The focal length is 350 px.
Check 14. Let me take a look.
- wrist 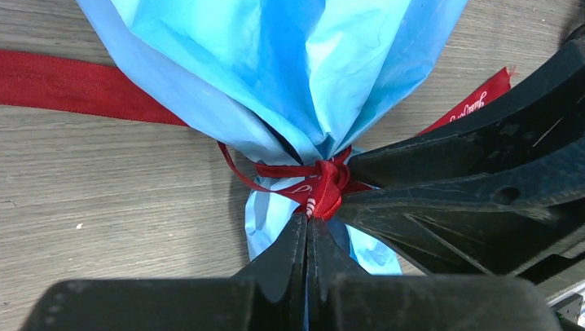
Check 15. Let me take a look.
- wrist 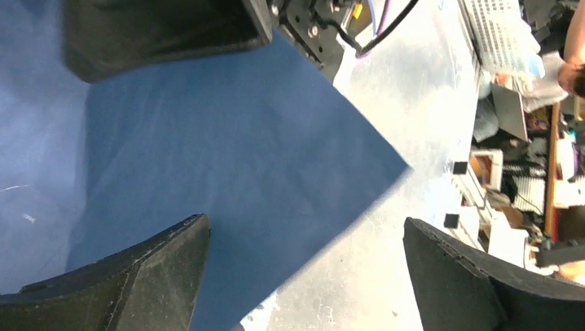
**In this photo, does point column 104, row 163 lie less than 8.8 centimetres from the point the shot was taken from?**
No

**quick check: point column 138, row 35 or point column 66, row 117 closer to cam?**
Point column 138, row 35

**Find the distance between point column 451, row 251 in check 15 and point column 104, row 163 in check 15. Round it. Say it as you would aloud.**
Nineteen centimetres

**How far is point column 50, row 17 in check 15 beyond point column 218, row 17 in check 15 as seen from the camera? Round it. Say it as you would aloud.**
Eight centimetres

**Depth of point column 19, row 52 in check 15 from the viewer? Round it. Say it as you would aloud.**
Nineteen centimetres

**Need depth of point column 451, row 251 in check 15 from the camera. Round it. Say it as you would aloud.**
Ten centimetres

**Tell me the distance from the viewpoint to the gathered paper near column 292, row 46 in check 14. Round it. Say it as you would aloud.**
Fifteen centimetres

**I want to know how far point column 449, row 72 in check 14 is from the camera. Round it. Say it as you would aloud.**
Thirty centimetres

